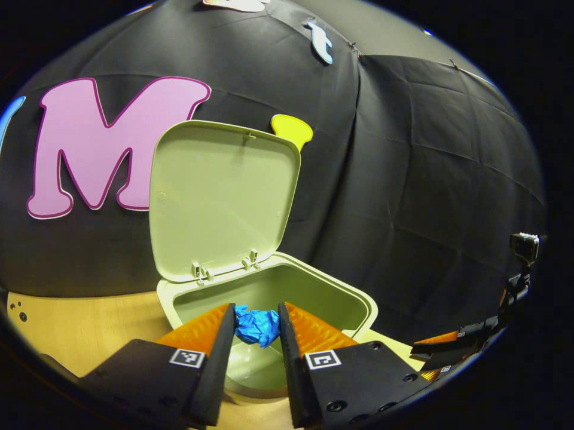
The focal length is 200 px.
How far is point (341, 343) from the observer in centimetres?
7.7

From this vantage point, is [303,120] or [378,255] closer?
[303,120]

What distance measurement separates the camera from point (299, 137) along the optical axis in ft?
1.605

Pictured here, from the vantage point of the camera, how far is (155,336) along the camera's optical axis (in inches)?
11.11

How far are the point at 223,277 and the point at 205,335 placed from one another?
15.4cm

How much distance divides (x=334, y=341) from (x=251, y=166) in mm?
215

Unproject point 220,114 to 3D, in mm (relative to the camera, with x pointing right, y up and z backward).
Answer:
(-122, 230, -316)

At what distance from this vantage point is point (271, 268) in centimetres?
29.6

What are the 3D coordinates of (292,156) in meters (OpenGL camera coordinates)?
(0.010, 0.097, -0.271)

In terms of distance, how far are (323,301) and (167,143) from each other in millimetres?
294

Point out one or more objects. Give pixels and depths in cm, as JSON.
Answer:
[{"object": "green bin", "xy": [292, 292], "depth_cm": 28.9}, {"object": "crumpled paper", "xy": [257, 325], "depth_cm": 11.2}]

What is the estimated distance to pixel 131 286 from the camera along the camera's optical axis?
1.167 ft

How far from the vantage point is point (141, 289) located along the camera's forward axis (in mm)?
387

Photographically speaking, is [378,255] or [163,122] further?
[378,255]

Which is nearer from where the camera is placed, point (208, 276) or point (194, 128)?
point (194, 128)

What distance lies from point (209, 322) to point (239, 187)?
0.171 metres

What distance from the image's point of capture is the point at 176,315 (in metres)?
0.142

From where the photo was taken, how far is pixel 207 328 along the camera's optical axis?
0.090m
